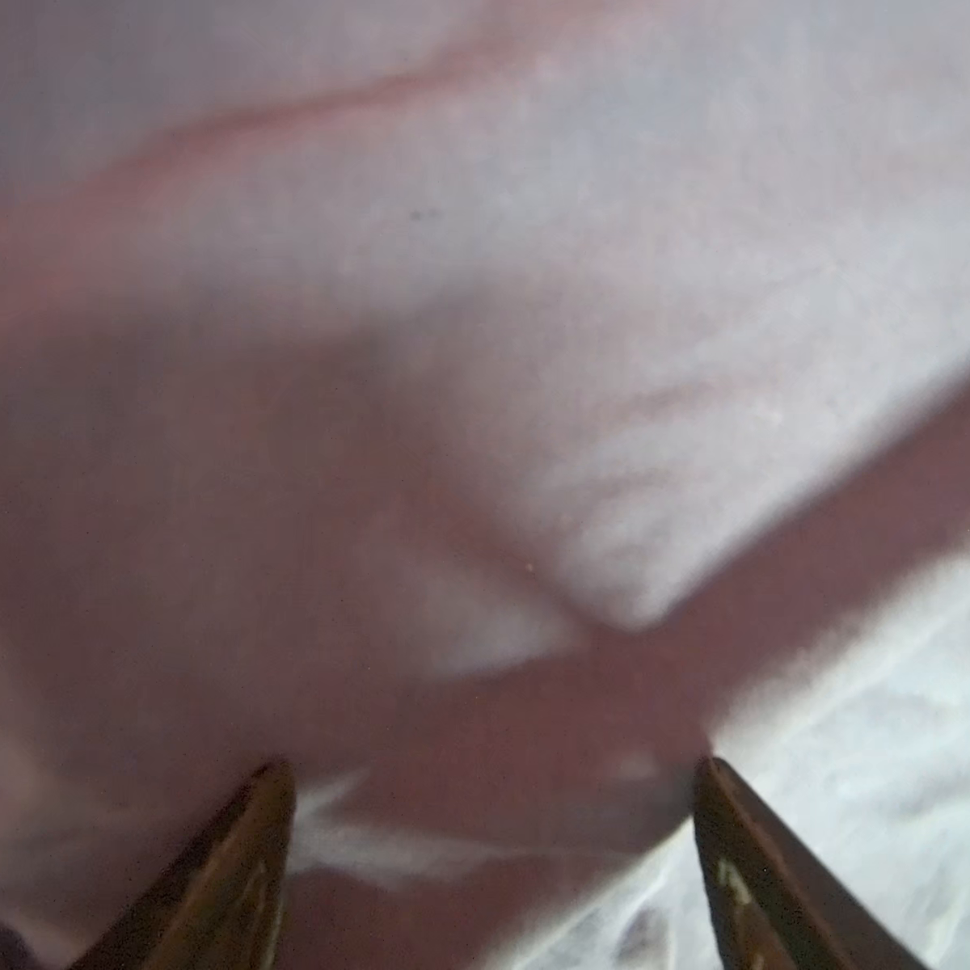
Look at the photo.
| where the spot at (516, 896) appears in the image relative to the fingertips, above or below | Below. |
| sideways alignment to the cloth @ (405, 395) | 14 millimeters left. |
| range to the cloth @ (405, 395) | 87 millimeters. |
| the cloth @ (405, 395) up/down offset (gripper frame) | 60 millimeters up. |
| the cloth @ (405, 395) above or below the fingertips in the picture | Above. |
